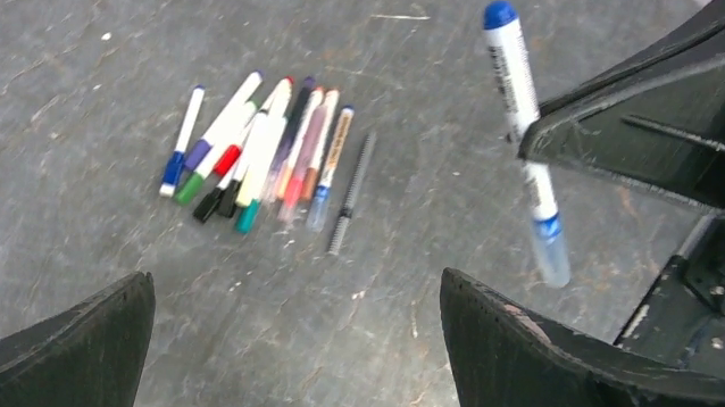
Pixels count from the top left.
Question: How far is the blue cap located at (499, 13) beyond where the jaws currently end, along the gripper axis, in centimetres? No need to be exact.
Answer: 8 centimetres

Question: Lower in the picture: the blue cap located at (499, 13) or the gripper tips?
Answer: the gripper tips

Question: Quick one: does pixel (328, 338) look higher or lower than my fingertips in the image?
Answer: lower

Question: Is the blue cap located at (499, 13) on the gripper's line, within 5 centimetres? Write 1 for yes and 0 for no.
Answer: 0

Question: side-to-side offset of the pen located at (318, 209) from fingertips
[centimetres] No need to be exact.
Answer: right 2 centimetres

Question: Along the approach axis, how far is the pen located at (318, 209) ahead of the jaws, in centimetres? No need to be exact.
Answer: 21 centimetres

